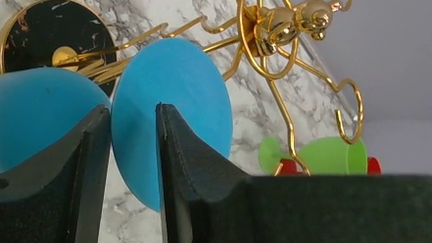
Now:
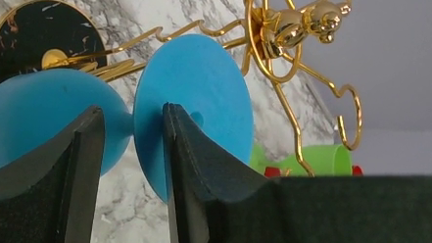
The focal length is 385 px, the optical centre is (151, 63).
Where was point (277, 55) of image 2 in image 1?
[271, 52]
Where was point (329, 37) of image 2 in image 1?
[321, 34]
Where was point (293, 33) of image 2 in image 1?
[286, 31]
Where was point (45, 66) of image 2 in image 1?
[55, 63]
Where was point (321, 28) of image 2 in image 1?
[312, 26]
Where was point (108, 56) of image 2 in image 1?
[117, 52]
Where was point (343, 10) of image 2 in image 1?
[334, 7]
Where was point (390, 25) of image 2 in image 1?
[408, 14]
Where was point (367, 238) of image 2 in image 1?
on the gripper
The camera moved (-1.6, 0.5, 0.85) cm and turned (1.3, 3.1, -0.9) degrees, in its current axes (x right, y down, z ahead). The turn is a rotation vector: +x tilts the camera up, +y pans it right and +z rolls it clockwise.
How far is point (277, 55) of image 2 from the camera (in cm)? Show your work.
In image 1: (271, 52)
Lens distortion: small
Corrected for the turn = (271, 52) rotated by (-1.3, -3.1, 0.9) degrees = (249, 63)
Parallax in x = 249 - 277 = -28 px
Pixels from centre = 249 - 151 = 98 px
Depth = (focal length × move right - pixels from centre × move ahead) / parallax = (385 × (-1.6) - 98 × 0.85) / (-28) = (-616 - 83.3) / (-28) = -699.3 / (-28) = 25.0 cm
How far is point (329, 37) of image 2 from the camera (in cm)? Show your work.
In image 1: (321, 34)
Lens distortion: small
Corrected for the turn = (321, 34) rotated by (-1.3, -3.1, 0.9) degrees = (297, 46)
Parallax in x = 297 - 329 = -32 px
Pixels from centre = 297 - 151 = 146 px
Depth = (focal length × move right - pixels from centre × move ahead) / parallax = (385 × (-1.6) - 146 × 0.85) / (-32) = (-616 - 124.1) / (-32) = -740.1 / (-32) = 23.1 cm
